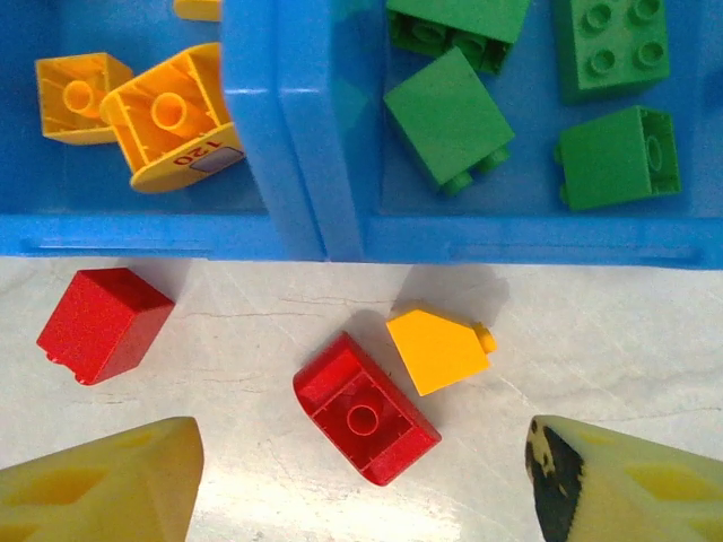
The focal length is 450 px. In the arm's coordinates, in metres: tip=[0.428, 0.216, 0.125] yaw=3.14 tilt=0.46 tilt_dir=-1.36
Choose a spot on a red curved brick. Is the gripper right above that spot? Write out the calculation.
Red curved brick: at (365, 422)
Going straight down, the gripper lands at: (386, 348)
Gap right in the image ≈ -0.008 m
Gap up in the image ≈ -0.028 m
Image right, in the arm's axes = (cos(yaw), sin(yaw)) = (cos(3.14), sin(3.14)) = (-1.000, 0.002)
Image up, in the arm's axes = (-sin(yaw), cos(yaw)) = (-0.002, -1.000)
Move = gap right × image right + gap up × image up = -0.008 × (-1.000, 0.002) + (-0.028) × (-0.002, -1.000) = (0.008, 0.028) m
Goal = tip + move = (0.428, 0.216) + (0.008, 0.028) = (0.436, 0.244) m
Distance to move = √(0.008² + 0.028²) = 0.029 m
Lined up (within 0.02 m)? 0.029 ≥ 0.02, so no
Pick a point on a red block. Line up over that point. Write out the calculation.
Red block: at (105, 324)
Going straight down, the gripper lands at: (386, 348)
Gap right in the image ≈ -0.115 m
Gap up in the image ≈ 0.014 m
Image right, in the arm's axes = (cos(yaw), sin(yaw)) = (cos(3.14), sin(3.14)) = (-1.000, 0.002)
Image up, in the arm's axes = (-sin(yaw), cos(yaw)) = (-0.002, -1.000)
Move = gap right × image right + gap up × image up = -0.115 × (-1.000, 0.002) + 0.014 × (-0.002, -1.000) = (0.115, -0.014) m
Goal = tip + move = (0.428, 0.216) + (0.115, -0.014) = (0.543, 0.202) m
Distance to move = √(0.115² + (-0.014)²) = 0.116 m
Lined up to begin with (within 0.02 m)? 0.116 ≥ 0.02, so no
